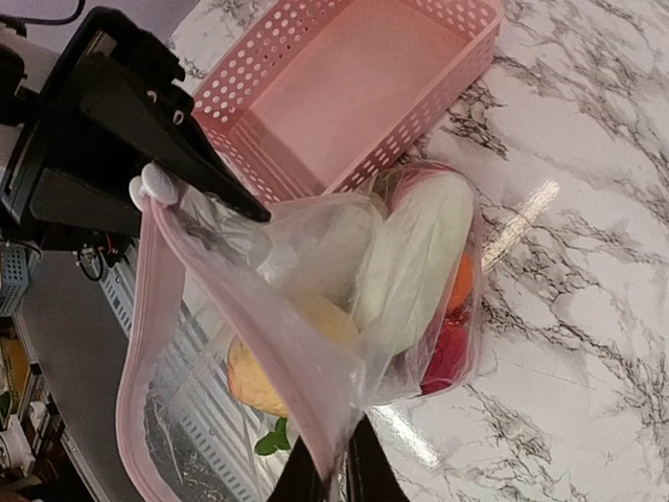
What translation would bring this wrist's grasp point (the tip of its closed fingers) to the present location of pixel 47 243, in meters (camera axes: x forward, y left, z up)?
(0.025, 0.116, 0.054)

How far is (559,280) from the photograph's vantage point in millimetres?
284

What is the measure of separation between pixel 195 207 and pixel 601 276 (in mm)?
339

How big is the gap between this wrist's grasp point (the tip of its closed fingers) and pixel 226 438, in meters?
0.40

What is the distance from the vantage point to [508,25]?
1.016 feet

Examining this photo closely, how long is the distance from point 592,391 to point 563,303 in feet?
0.31

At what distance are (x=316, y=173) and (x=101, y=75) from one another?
0.29m

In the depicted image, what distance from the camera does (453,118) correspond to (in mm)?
332

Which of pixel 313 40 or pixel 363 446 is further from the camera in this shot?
pixel 313 40

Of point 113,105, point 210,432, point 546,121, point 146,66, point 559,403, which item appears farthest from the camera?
point 210,432

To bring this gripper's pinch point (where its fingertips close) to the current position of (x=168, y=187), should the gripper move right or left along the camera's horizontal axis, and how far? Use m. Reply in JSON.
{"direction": "left", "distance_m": 0.051}

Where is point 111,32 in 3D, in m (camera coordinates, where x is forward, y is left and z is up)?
(0.107, 0.084, 0.084)

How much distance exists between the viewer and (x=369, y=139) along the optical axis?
1.185 feet

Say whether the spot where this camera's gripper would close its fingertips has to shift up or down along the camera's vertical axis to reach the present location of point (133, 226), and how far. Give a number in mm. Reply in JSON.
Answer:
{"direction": "up", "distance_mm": 59}

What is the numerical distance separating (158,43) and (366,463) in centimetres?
17.3

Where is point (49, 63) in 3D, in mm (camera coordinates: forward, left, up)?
(115, 126, 84)

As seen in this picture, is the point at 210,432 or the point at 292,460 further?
the point at 210,432

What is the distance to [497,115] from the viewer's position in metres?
0.32

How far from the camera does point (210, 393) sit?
1.392 feet

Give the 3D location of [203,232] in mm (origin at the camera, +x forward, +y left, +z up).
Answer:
(112, 39, 5)

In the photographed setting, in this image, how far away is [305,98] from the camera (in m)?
0.39

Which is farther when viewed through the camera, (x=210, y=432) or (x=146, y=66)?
(x=210, y=432)

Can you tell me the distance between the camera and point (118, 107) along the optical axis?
0.10 m

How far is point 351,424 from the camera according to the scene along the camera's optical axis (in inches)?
3.36

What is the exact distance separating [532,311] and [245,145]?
0.36 metres

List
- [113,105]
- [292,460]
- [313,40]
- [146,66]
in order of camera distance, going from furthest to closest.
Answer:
1. [313,40]
2. [146,66]
3. [113,105]
4. [292,460]

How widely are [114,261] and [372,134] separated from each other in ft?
1.43
